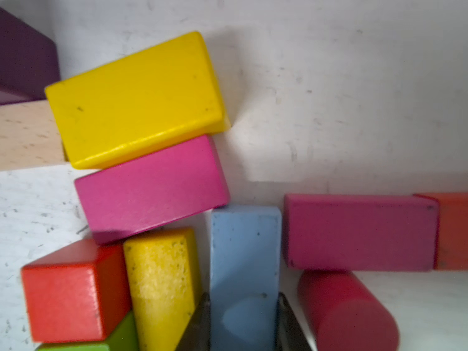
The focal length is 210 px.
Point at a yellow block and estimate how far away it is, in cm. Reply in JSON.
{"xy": [147, 101], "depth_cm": 7.2}
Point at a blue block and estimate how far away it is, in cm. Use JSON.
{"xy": [245, 227], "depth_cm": 8.5}
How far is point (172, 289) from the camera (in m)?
0.090
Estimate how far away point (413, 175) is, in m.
0.098
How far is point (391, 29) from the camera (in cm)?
9.3
